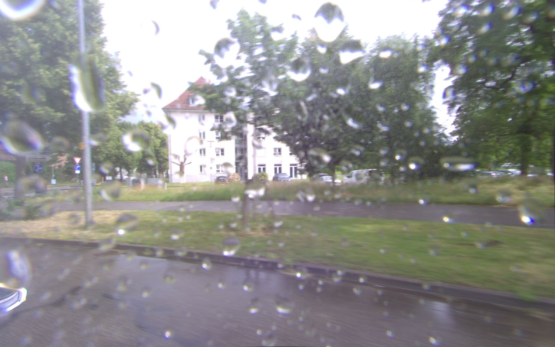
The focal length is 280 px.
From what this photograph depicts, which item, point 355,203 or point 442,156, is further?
point 442,156

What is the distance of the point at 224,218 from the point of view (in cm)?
840

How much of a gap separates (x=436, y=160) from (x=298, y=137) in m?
11.2

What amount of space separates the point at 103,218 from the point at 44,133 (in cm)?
714

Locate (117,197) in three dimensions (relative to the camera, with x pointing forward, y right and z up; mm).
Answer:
(17567, -9943, -1120)

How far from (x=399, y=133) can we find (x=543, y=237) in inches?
540

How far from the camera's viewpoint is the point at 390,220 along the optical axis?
8321mm

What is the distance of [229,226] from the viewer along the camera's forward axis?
7568 mm

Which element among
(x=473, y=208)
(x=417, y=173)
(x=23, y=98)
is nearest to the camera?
(x=23, y=98)

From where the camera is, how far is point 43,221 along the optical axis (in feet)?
31.4

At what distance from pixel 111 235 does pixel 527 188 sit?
16250 millimetres

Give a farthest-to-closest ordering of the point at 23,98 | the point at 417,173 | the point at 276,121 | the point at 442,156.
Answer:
the point at 442,156, the point at 417,173, the point at 23,98, the point at 276,121

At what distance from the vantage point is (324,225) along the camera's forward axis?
8.03 m

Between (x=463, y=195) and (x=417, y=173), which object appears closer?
(x=463, y=195)

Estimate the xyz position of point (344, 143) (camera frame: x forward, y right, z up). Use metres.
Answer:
(14.13, 3.31, 1.67)

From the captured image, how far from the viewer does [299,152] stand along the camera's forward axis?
15.2 metres

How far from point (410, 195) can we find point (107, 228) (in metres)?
12.1

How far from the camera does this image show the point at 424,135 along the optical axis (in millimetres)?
16948

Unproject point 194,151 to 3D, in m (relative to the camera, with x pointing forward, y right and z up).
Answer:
(47.22, -13.78, 4.30)

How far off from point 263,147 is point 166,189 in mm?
31316

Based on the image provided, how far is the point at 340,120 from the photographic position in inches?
537

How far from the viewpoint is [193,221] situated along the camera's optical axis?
28.6 feet

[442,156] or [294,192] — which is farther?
[442,156]
